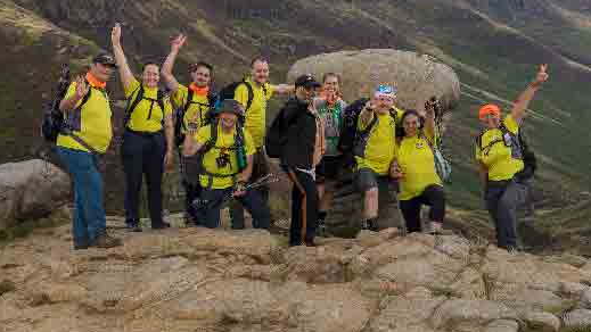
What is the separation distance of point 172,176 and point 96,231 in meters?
34.3

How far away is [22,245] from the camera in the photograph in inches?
592

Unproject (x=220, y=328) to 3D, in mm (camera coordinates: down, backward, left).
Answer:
(2130, -9128, 986)

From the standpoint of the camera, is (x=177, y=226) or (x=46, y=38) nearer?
(x=177, y=226)

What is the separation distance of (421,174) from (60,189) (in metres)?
9.53

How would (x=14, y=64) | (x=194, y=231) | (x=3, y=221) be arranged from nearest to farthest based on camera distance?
(x=194, y=231) < (x=3, y=221) < (x=14, y=64)

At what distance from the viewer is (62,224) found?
56.2ft

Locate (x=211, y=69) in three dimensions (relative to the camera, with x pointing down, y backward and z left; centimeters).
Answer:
(-190, -1366, 166)

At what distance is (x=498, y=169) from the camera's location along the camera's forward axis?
13247mm

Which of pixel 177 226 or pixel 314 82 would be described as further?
pixel 177 226

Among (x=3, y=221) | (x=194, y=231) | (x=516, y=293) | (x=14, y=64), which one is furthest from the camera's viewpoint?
(x=14, y=64)

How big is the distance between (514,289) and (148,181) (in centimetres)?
698

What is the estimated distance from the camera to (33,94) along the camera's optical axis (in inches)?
2413

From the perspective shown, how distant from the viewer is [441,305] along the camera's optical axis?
31.9ft

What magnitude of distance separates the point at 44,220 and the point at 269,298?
372 inches

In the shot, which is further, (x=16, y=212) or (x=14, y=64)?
(x=14, y=64)

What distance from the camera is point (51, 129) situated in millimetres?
11589

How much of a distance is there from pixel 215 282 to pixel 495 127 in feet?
20.8

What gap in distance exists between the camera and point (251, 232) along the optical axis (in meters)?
12.7

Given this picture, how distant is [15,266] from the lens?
36.6 ft

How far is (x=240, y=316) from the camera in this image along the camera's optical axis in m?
9.27

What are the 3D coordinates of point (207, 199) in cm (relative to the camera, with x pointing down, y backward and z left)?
(62, -1290, 163)

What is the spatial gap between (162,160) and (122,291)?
3797 mm
